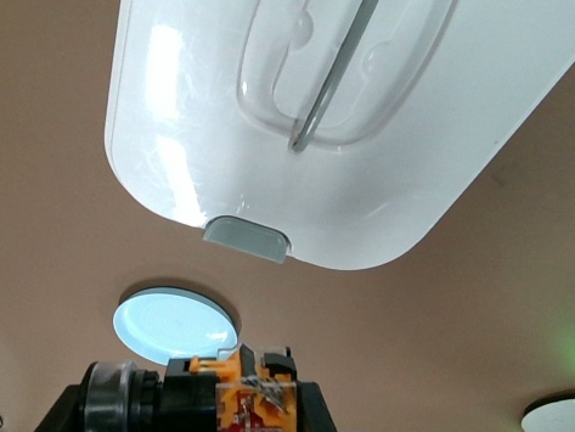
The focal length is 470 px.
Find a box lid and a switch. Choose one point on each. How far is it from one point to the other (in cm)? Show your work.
Box lid: pixel (197, 118), depth ≈ 29.2 cm
Switch: pixel (223, 427), depth ≈ 13.5 cm
Gap across the image ≈ 12.7 cm
Depth gap = 29.2 − 13.5 = 15.7 cm
Total distance = √(gap across the image² + depth gap²) = √(12.7² + 15.7²) = 20.2 cm
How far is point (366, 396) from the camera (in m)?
0.768
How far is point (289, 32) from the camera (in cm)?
25.3
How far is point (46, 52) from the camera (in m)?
0.442
